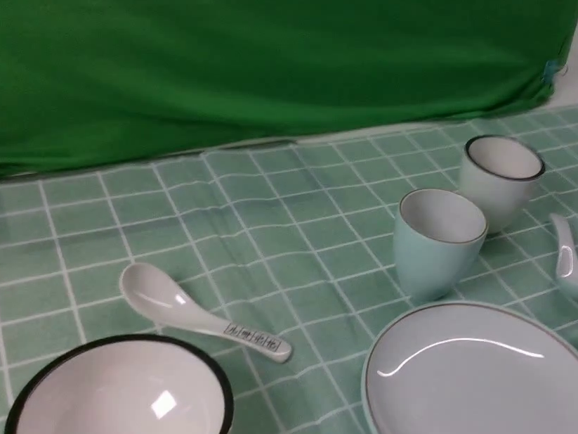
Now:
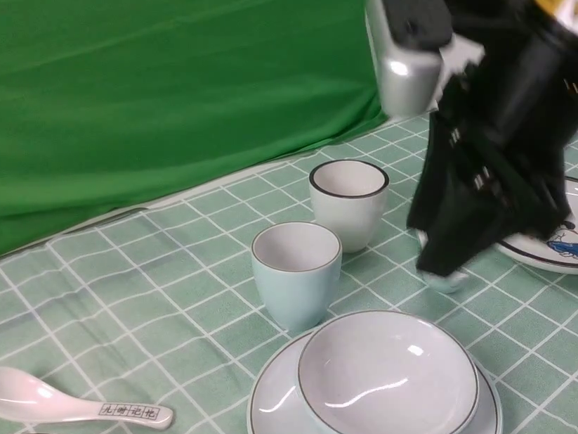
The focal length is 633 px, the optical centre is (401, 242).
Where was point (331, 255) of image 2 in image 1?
[475, 233]
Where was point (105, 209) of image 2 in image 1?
[259, 134]
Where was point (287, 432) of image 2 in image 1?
[397, 400]
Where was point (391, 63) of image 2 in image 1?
moved
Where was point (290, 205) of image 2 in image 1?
[431, 171]
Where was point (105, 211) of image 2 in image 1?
[259, 136]
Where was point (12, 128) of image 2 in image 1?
[196, 36]
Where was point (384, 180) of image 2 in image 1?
[540, 167]
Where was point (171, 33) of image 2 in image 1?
out of view
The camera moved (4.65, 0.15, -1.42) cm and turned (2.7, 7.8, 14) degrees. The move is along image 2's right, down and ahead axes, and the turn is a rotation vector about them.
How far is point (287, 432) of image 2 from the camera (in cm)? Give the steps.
Match in image 1: (397, 400)
Lens distortion: small
Without the rotation = (397, 400) rotated by (-2.7, -7.8, -14) degrees = (353, 440)
Disparity in x = 353 - 287 = 66 px
Pixels from centre = 353 - 401 = -48 px
Depth = (focal length * move right - pixels from centre * move ahead) / disparity = (633 * 4.65 - (-48) * (-1.42)) / 66 = (2943.45 - 68.16) / 66 = 2875.29 / 66 = 43.6 cm
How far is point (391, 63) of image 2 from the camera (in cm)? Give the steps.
Match in image 1: it moved, so can't triangulate
Estimated depth ~ 24.6 cm
